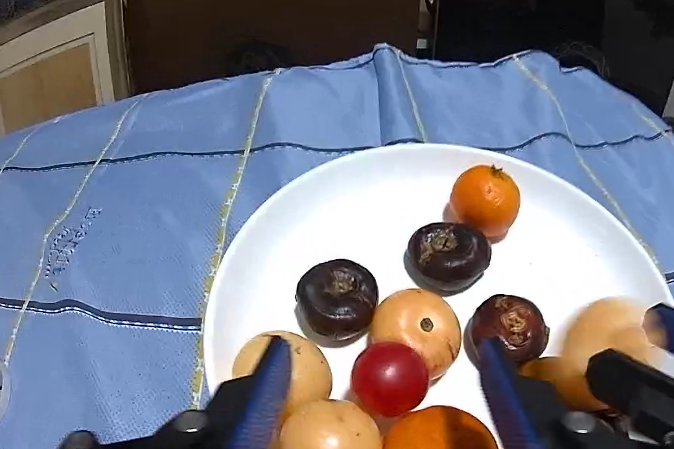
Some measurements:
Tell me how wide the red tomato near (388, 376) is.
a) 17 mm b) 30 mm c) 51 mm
b
